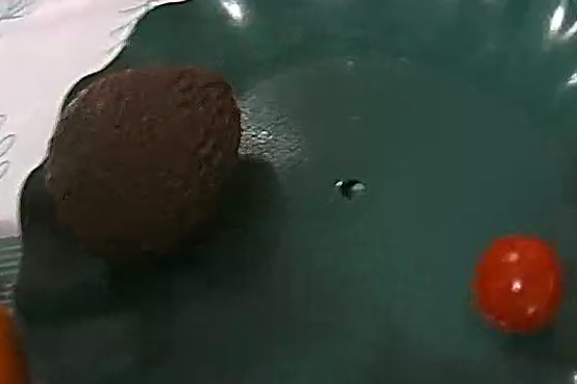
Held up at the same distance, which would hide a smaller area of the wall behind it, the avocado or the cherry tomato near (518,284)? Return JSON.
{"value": "the cherry tomato"}

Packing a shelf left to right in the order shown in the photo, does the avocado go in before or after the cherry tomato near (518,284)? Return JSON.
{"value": "before"}

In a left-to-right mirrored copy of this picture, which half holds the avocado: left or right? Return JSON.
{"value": "right"}

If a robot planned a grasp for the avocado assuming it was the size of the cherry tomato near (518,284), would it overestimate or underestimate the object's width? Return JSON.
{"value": "underestimate"}

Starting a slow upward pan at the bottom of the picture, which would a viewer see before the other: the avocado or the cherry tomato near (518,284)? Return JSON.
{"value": "the cherry tomato"}

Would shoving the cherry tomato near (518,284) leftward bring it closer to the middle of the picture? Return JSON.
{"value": "yes"}

